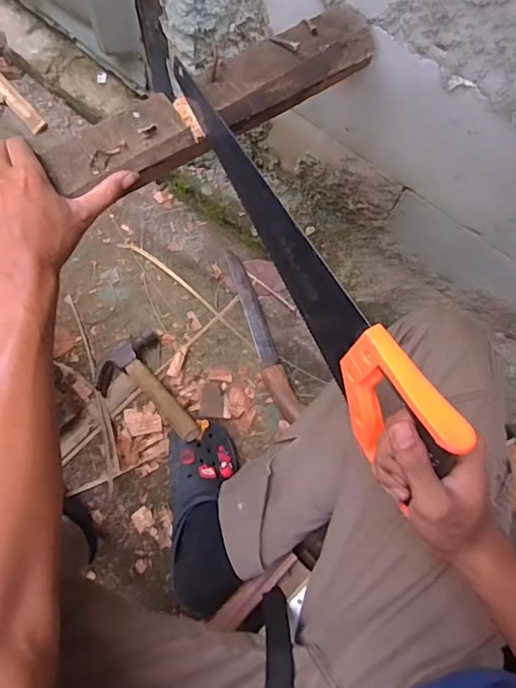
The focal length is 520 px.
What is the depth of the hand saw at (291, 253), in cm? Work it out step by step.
Endpoints: (169, 66), (475, 448)
Actual size: about 40.3 cm
Size in pixels = sqrt((475 - 169)^2 + (448 - 66)^2) = 489 px
Distance = focal length * actual size / size in pixels = 520 * 40.3 / 489 = 42.9 cm
